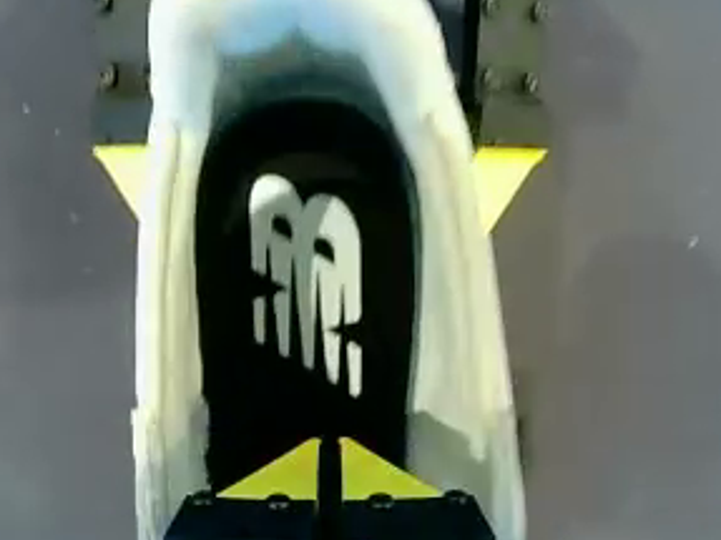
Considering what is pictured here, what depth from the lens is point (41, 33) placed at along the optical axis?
17.5 cm

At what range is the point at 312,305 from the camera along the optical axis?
138 millimetres

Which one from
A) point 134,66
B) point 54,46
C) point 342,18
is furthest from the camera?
point 54,46

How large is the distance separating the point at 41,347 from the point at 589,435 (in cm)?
21.7

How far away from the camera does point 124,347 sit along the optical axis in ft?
0.592

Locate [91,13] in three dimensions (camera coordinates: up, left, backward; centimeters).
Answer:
(10.3, 10.8, -17.6)

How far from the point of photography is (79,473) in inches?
7.13

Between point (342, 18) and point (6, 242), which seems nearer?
point (342, 18)

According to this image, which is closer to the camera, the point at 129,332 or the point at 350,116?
the point at 350,116

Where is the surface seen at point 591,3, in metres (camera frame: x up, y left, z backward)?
(0.107, -0.096, -0.183)

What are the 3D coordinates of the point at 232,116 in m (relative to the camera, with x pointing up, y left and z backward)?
(0.036, 0.030, -0.119)

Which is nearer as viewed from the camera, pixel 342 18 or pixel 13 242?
pixel 342 18

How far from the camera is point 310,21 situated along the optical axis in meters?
0.078

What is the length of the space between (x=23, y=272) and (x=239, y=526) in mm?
155

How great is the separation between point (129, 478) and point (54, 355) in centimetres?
5.7

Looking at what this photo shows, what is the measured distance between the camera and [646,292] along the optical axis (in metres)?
0.186

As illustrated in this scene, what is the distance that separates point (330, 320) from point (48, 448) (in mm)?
140

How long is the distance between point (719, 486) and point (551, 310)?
0.131 meters

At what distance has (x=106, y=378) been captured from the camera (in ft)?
0.592

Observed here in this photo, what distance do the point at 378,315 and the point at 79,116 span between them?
13.9cm

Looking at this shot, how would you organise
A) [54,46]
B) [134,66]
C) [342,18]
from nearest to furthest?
[342,18] < [134,66] < [54,46]

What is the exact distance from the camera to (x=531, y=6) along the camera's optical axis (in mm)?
124

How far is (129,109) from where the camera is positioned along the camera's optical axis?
0.119m
